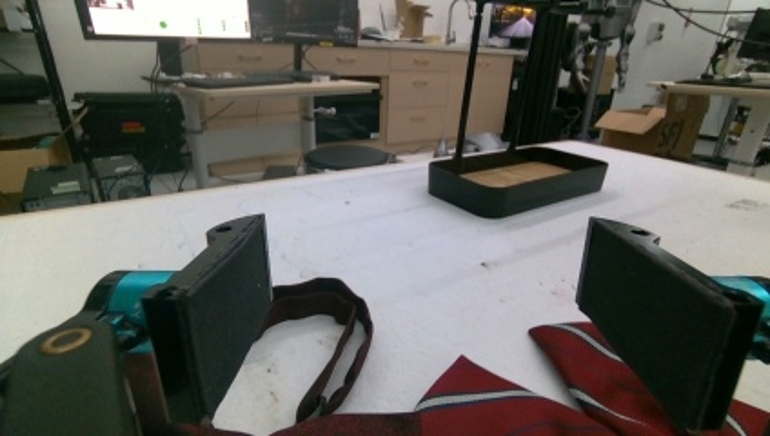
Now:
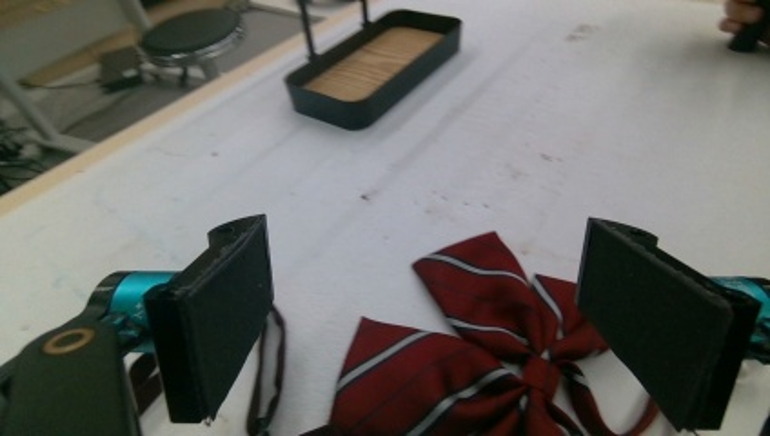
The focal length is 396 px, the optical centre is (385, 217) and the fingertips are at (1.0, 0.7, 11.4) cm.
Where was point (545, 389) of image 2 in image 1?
out of view
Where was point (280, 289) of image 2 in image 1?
[377, 309]
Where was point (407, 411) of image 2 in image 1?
out of view
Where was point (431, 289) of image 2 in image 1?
[552, 356]
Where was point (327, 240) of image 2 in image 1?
[436, 286]
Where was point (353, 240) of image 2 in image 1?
[464, 293]
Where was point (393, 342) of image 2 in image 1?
[491, 389]
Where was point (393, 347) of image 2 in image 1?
[490, 394]
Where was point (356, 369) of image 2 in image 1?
[442, 398]
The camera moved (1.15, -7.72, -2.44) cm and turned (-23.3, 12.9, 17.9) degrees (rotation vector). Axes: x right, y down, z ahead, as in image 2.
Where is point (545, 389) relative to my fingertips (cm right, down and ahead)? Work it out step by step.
In image 1: out of view, so can't triangulate
Depth by eye ≈ 17.6 cm
Right of the camera = (x - centre x) × depth / focal length = (545 - 385) × 17.6 / 396 = 7.1 cm
Down from the camera = (y - centre y) × depth / focal length = (389 - 217) × 17.6 / 396 = 7.6 cm
Offset = (right, down, depth) - fingertips = (7.1, 7.6, 17.6) - (1.0, 0.7, 11.4) = (6.1, 6.9, 6.2) cm
If I closed now, would that point be between the fingertips? no
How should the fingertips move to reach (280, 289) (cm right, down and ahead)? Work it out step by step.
In image 1: (377, 309)
Lens distortion: small
Corrected for the turn = (377, 309) rotated by (23.3, -12.9, -17.9) degrees = (291, 160)
Parallax in y = 160 - 289 = -129 px
Pixels from centre = 160 - 217 = -57 px
Depth = (focal length × move down - pixels from centre × move ahead) / parallax = (396 × (-7.72) - (-57) × (-2.44)) / (-129) = (-3057.12 - 139.08) / (-129) = -3196.2 / (-129) = 24.8 cm
Right of the camera = (x - centre x) × depth / focal length = (280 - 385) × 24.8 / 396 = -6.6 cm
Down from the camera = (y - centre y) × depth / focal length = (289 - 217) × 24.8 / 396 = 4.5 cm
Offset = (right, down, depth) - fingertips = (-6.6, 4.5, 24.8) - (1.0, 0.7, 11.4) = (-7.6, 3.8, 13.4) cm
If I closed now, would that point be between the fingertips? no
